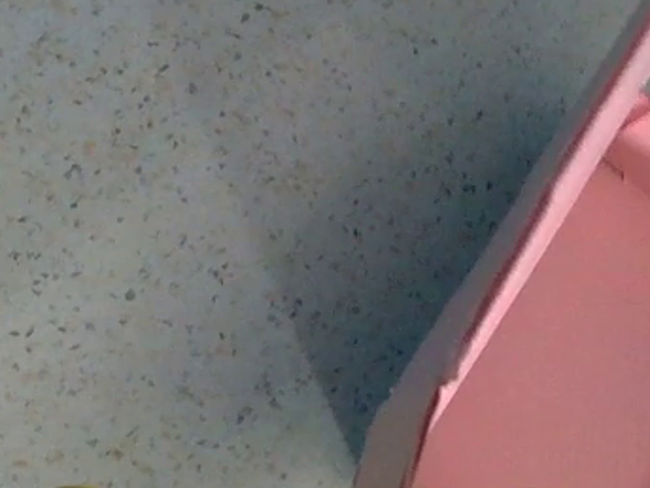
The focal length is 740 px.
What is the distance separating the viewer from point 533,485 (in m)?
0.248

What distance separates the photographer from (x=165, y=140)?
24.1 cm

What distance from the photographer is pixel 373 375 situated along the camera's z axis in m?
0.242

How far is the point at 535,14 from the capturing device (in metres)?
0.282

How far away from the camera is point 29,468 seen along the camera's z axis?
213mm

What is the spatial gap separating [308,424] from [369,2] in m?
0.149

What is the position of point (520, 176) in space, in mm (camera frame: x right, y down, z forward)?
(70, -24, 268)

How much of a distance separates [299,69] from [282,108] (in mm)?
16

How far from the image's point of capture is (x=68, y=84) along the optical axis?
23.7 cm

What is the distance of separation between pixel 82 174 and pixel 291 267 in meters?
0.074

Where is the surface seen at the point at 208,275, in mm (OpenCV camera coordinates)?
(-38, 10, 236)

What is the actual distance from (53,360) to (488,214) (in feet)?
0.502

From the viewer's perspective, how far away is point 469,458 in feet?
0.802

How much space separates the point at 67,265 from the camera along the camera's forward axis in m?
0.226

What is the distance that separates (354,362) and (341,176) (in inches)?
2.46

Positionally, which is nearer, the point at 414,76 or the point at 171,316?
the point at 171,316

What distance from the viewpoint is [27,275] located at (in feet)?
0.732

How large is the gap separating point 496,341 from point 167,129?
0.131 metres

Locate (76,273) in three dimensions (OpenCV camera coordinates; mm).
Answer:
(-78, 9, 227)

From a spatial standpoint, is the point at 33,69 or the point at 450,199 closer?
the point at 33,69
